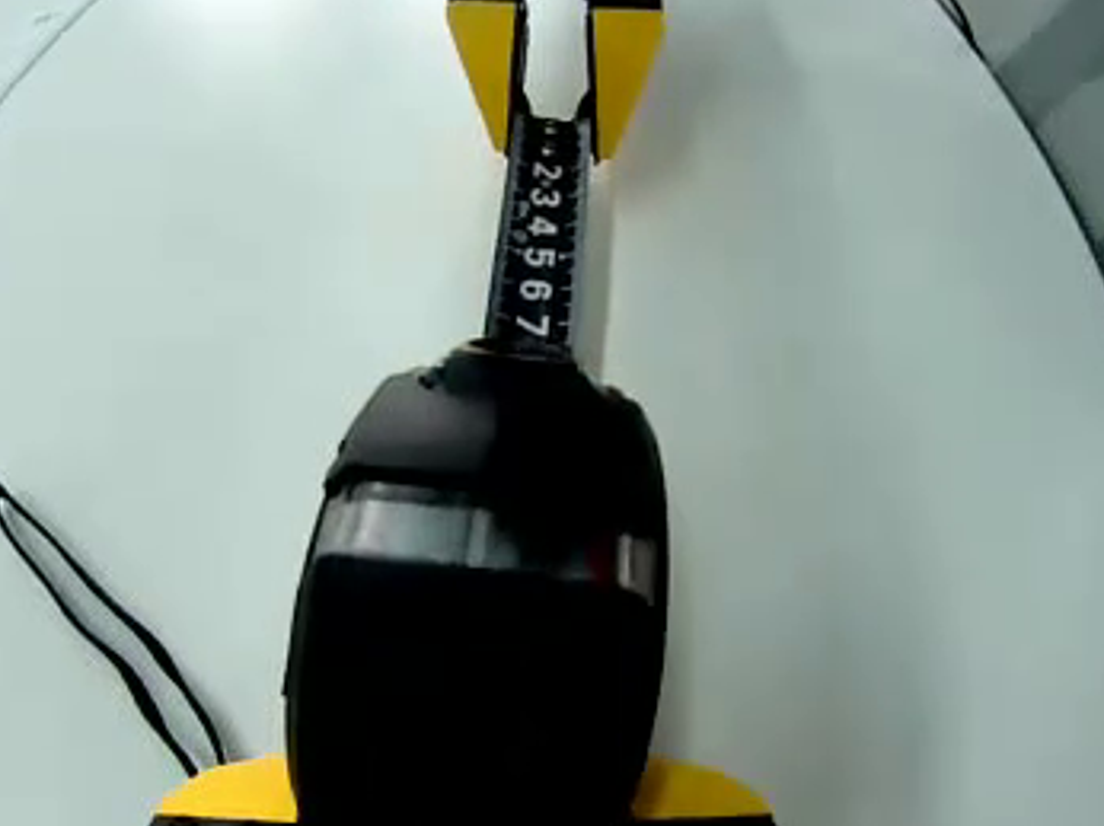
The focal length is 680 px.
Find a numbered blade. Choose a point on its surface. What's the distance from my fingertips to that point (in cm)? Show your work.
Where the fingertips would meet: pixel (507, 764), depth ≈ 11.6 cm
Numbered blade: pixel (537, 256), depth ≈ 17.4 cm
Ahead = object depth - fingertip depth = 17.4 - 11.6 = 5.8 cm
Right of the fingertips ≈ 0.9 cm
Down from the fingertips ≈ -11.0 cm
Straight-line distance = √(ahead² + right² + down²) = √(5.8² + 0.9² + (-11.0)²) = 12.5 cm
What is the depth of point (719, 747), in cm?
13.9
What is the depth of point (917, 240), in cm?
20.4
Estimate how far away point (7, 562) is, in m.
0.161
